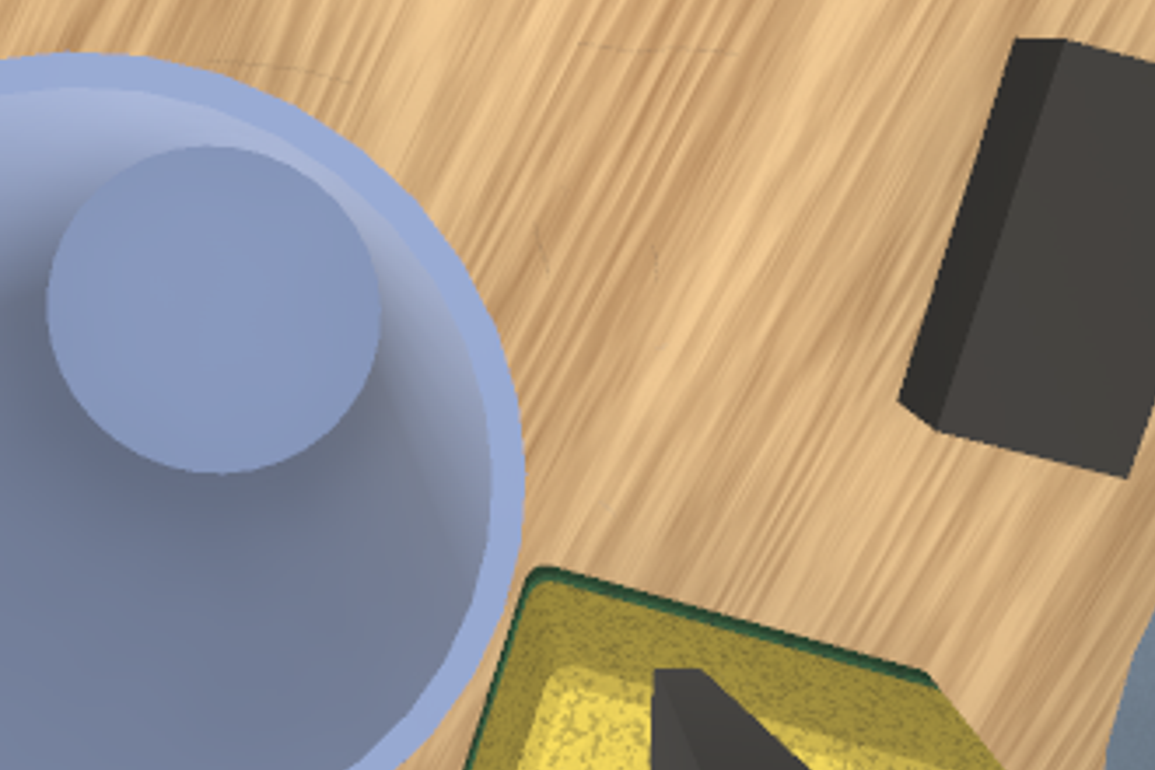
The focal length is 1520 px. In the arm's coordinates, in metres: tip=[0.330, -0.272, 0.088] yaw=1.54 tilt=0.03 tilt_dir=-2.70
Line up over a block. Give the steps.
Block: pixel (1076, 253)
Going straight down, the gripper lands at: (329, 398)
Offset right in the picture ~ 0.101 m
Offset up in the picture ~ 0.022 m
Picture right, in the arm's axes = (cos(yaw), sin(yaw)) = (cos(1.54), sin(1.54)) = (0.031, 1.000)
Picture up, in the arm's axes = (-sin(yaw), cos(yaw)) = (-1.000, 0.031)
Move = offset right * picture right + offset up * picture up = 0.101 * (0.031, 1.000) + 0.022 * (-1.000, 0.031) = (-0.019, 0.102) m
New position = tip + move = (0.330, -0.272) + (-0.019, 0.102) = (0.311, -0.170) m
Length of the move = sqrt((-0.019)**2 + 0.102**2) = 0.104 m
Lined up already (within 0.02 m)? 0.104 >= 0.02, so no
